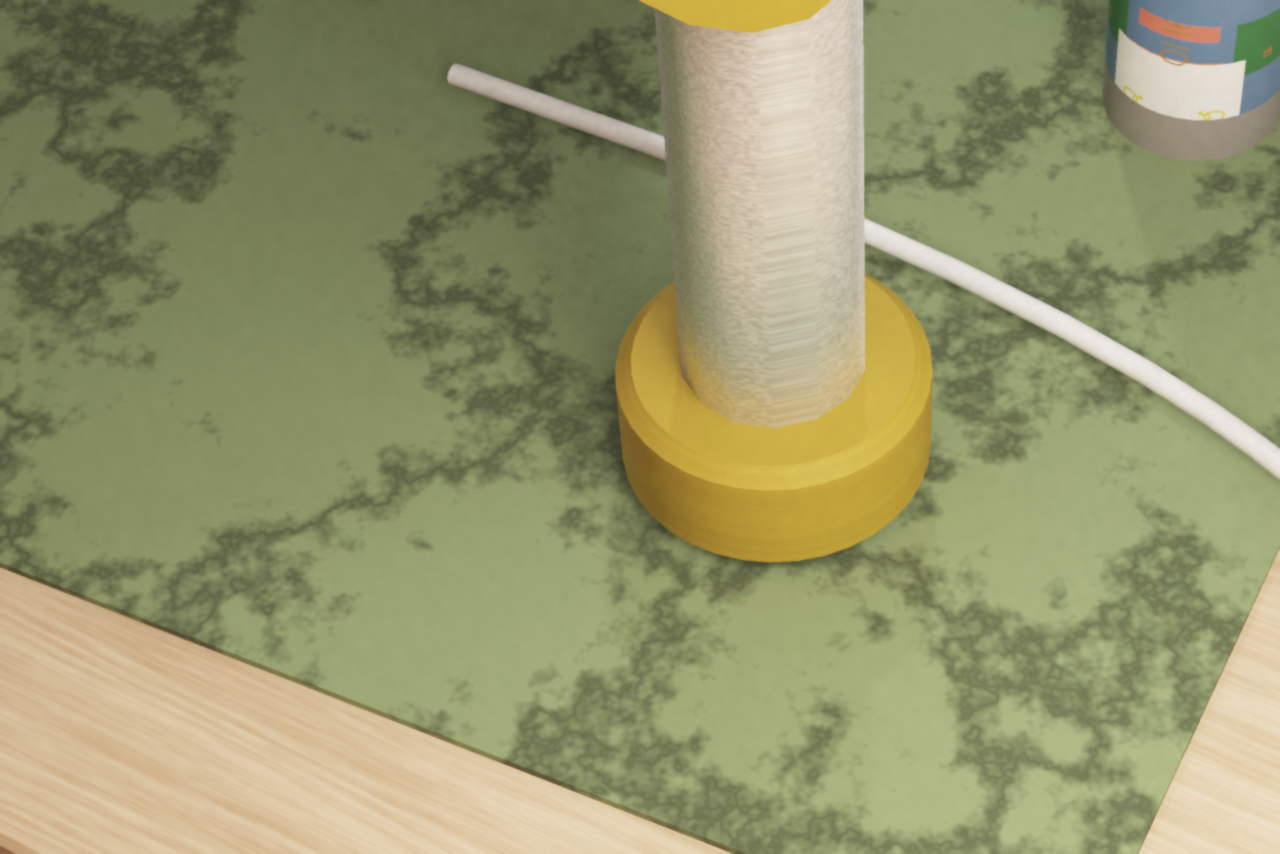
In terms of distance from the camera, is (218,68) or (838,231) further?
(218,68)

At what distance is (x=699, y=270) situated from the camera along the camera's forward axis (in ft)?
2.281

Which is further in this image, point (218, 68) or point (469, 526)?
point (218, 68)

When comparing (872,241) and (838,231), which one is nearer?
(838,231)

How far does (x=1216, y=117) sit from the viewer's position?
2.663ft

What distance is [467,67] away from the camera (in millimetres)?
857

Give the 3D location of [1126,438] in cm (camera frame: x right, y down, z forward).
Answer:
(12.0, 0.3, 76.3)

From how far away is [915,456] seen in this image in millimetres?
740

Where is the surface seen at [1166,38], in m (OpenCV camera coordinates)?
(0.135, -0.100, 0.795)

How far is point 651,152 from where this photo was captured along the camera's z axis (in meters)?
0.834

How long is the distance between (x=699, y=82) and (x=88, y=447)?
0.216m

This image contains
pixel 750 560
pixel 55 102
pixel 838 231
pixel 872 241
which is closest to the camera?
pixel 838 231

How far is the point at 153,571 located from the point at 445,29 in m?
0.201

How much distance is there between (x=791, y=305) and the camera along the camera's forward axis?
695 mm

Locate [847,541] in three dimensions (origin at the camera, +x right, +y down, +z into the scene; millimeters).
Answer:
(49, 27, 739)

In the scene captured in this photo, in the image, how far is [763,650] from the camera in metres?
0.728

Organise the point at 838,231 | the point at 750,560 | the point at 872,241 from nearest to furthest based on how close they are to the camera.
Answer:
the point at 838,231 < the point at 750,560 < the point at 872,241

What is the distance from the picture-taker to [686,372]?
73.3 centimetres

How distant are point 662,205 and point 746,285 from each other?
0.138 meters

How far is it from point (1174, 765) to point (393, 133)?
0.941ft

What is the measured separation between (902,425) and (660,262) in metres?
0.110

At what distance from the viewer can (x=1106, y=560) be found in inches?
29.09

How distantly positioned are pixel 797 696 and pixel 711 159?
0.133 metres
